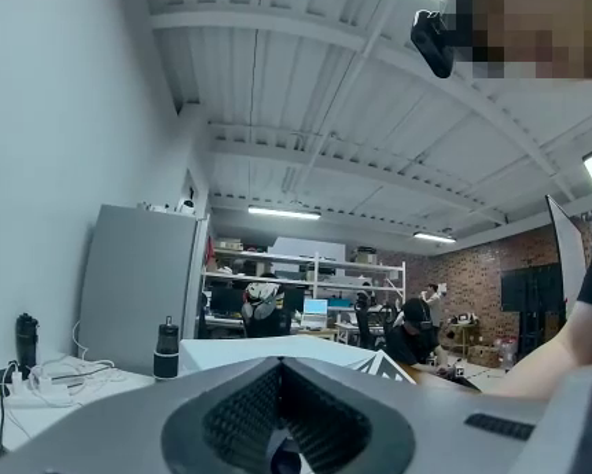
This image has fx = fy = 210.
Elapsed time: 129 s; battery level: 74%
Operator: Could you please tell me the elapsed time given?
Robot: The elapsed time is 129 s.
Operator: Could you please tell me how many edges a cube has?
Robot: A cube has 12 edges.
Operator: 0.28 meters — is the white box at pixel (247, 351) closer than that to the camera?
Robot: no
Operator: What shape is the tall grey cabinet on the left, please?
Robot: Rectangular, like an upright box
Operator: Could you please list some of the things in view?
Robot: Cabinet, shelves, chairs, bottles, cables, laptop, people
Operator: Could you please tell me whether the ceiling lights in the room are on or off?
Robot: The ceiling lights are on.
